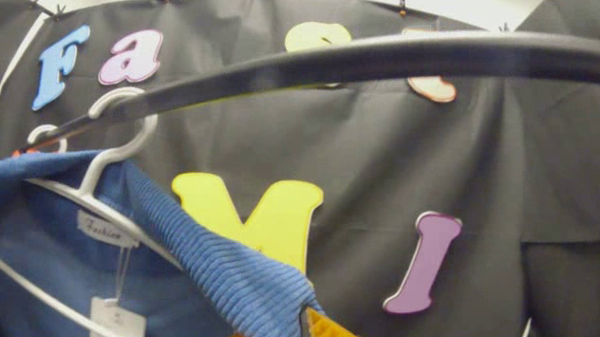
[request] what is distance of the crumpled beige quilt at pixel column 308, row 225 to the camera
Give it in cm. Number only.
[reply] not in view
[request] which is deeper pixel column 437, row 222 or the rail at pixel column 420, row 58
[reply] pixel column 437, row 222
